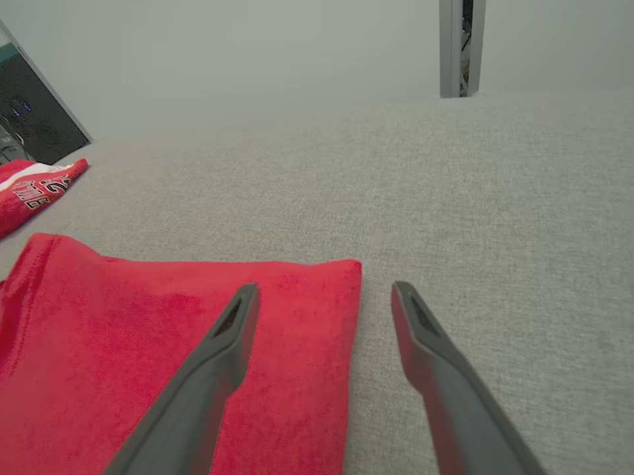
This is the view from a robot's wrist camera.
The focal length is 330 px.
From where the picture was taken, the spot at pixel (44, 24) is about 73.2cm away.
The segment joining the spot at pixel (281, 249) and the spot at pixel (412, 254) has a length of 8.5cm.
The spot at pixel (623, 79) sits 48.9cm from the camera.
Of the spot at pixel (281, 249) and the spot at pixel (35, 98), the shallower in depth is the spot at pixel (281, 249).
